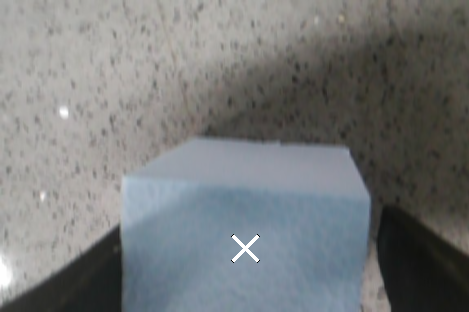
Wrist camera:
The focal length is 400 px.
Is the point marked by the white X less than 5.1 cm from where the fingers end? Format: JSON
{"value": true}
